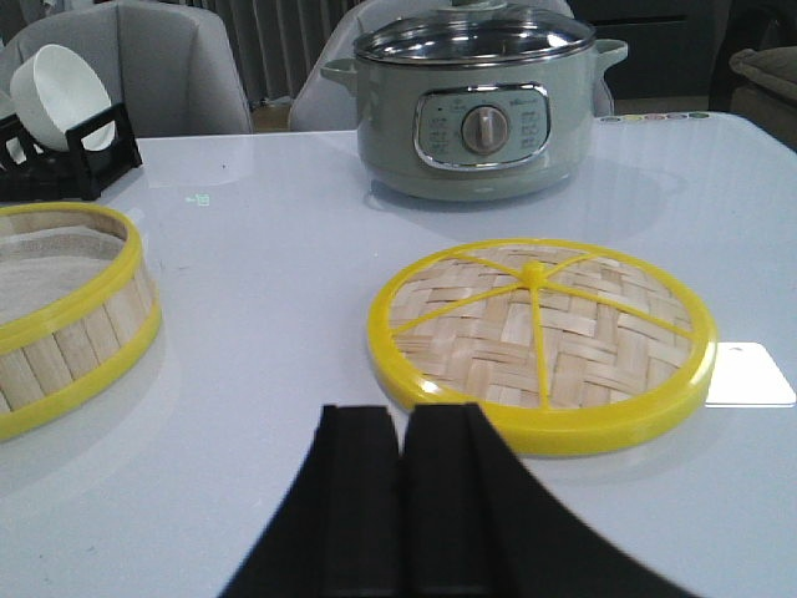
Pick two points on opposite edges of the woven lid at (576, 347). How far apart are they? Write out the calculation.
Real size: about 20.1 cm
Opposite edges: (370, 337), (714, 355)
Size in pixels = sqrt((714 - 370)^2 + (355 - 337)^2) = 344 px
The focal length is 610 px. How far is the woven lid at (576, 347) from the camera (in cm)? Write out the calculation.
Distance = focal length * real size / size in pixels = 610 * 20.1 / 344 = 35.6 cm
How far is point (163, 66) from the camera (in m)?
0.965
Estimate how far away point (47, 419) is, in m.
0.368
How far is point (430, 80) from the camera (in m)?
0.527
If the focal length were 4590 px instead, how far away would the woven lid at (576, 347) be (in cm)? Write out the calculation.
Distance = focal length * real size / size in pixels = 4590 * 20.1 / 344 = 268.2 cm
